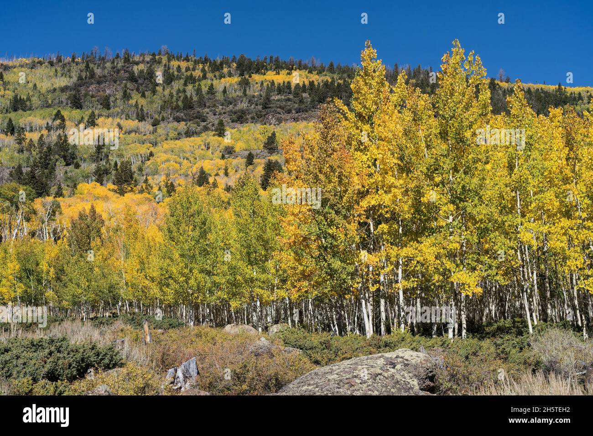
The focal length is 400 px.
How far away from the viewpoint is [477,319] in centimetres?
2686

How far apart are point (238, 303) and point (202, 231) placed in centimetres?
699

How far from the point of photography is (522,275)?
66.3 feet

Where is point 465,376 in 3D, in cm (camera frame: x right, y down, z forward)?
(428, 401, 1006)

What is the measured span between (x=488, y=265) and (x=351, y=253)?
5.86 m

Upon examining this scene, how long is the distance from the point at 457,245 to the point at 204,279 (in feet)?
65.6

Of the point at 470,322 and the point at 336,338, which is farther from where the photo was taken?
the point at 470,322

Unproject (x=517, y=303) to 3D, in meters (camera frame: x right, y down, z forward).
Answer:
(14.51, 5.63, 26.14)

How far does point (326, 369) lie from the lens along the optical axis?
9570 millimetres

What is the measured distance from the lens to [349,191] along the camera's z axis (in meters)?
16.0

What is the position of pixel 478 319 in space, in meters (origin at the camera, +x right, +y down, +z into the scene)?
(12.46, 6.94, 27.16)

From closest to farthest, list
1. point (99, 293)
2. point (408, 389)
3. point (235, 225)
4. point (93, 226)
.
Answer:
point (408, 389) → point (235, 225) → point (99, 293) → point (93, 226)

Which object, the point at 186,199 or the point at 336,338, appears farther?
the point at 186,199

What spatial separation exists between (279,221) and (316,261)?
8409 millimetres

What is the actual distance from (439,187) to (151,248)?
34.7 metres

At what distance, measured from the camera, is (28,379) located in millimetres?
9672

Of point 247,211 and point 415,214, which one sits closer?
point 415,214

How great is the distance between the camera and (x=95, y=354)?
1267 cm

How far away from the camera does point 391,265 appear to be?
1691 centimetres

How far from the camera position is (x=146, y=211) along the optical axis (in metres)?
77.6

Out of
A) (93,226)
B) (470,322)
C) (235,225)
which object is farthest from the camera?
(93,226)

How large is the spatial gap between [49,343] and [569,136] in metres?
25.2

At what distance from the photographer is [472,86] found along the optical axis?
56.1 feet
